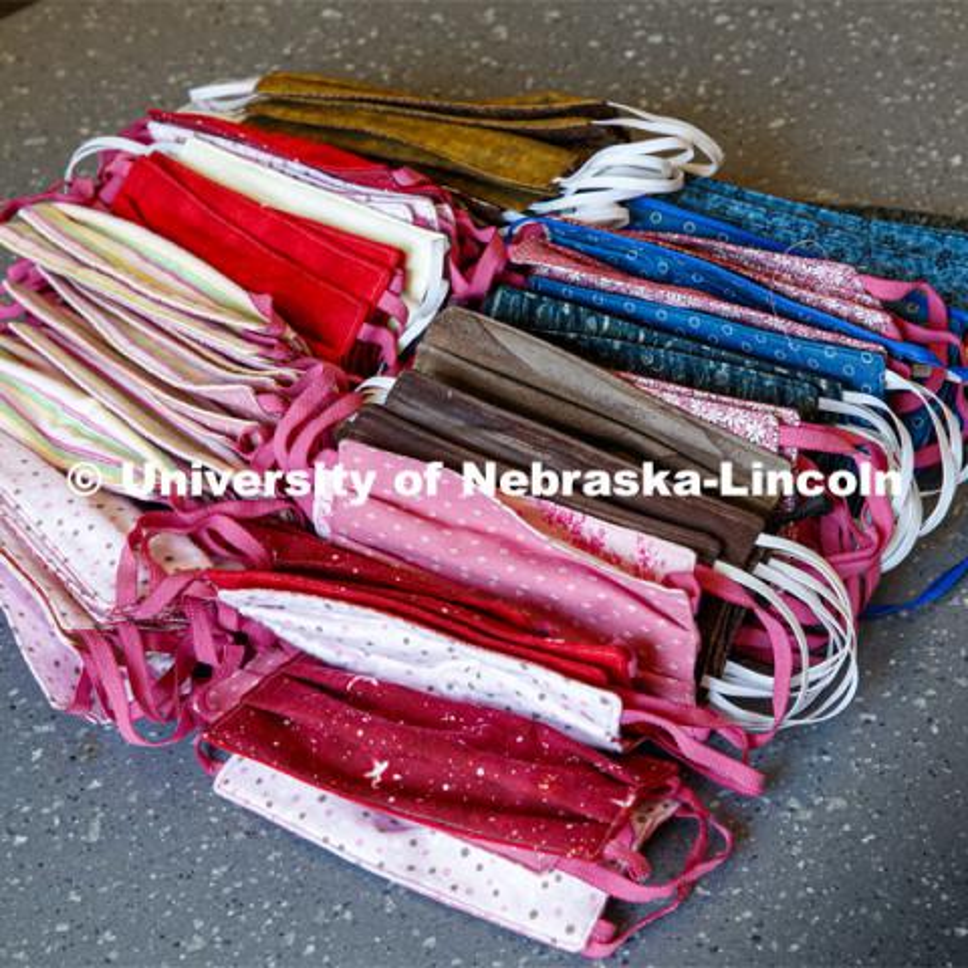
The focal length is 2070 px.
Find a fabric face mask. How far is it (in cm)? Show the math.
Position in the image: (487, 138)
Edges: (192, 93), (712, 170)
Span in pixels = sqrt((712 - 192)**2 + (170 - 93)**2) = 526 px
Actual span ~ 25.6 cm
Distance = focal length * actual span / span in pixels = 2070 * 25.6 / 526 = 100.7 cm
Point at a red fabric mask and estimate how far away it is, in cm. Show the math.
Position in the image: (440, 759)
Edges: (230, 710), (666, 791)
Span in pixels = sqrt((666 - 230)**2 + (791 - 710)**2) = 443 px
Actual span ~ 18.2 cm
Distance = focal length * actual span / span in pixels = 2070 * 18.2 / 443 = 85.0 cm
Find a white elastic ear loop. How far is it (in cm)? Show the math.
Position in the image: (906, 470)
Edges: (866, 394), (910, 551)
Span in pixels = sqrt((910 - 866)**2 + (551 - 394)**2) = 163 px
Actual span ~ 7.1 cm
Distance = focal length * actual span / span in pixels = 2070 * 7.1 / 163 = 90.2 cm
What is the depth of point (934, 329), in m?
0.94
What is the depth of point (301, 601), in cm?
87.0
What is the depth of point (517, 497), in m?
0.87
